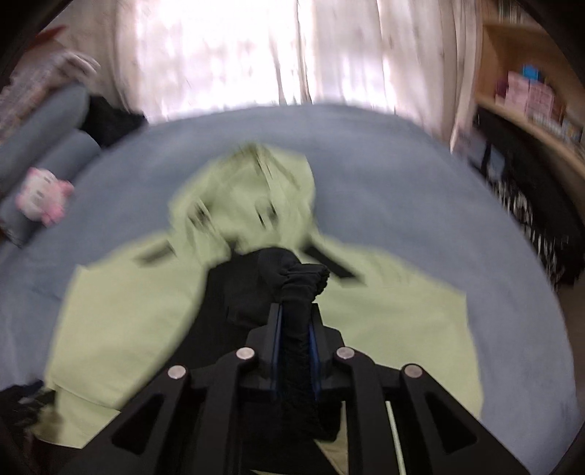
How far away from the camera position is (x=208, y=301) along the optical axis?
23.1 centimetres

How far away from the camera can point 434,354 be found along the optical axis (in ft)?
0.602

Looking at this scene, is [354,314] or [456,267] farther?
[456,267]

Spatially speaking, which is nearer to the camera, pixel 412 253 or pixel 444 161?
pixel 412 253

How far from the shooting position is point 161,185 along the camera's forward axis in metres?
0.426

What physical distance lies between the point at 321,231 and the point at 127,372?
0.313 meters

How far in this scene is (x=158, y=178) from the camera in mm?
448

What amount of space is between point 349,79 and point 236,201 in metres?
0.965

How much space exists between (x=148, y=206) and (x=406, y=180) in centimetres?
54.1

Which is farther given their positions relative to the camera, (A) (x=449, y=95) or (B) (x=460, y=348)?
(A) (x=449, y=95)

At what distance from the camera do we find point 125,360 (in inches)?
7.08

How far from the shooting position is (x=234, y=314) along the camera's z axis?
0.212 metres

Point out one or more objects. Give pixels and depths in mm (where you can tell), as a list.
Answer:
- wooden shelf [520,46]
- jacket [128,311]: 224 mm
- bunched black sleeve cuff [304,278]: 129 mm

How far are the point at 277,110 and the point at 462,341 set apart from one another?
35.22 inches

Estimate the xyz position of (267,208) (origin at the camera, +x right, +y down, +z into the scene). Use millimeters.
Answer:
(-38, -62, 321)

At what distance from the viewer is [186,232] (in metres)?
0.304

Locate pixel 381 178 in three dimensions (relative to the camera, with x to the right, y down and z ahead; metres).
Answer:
(0.178, -0.148, 0.416)

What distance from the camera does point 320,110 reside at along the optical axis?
0.730m
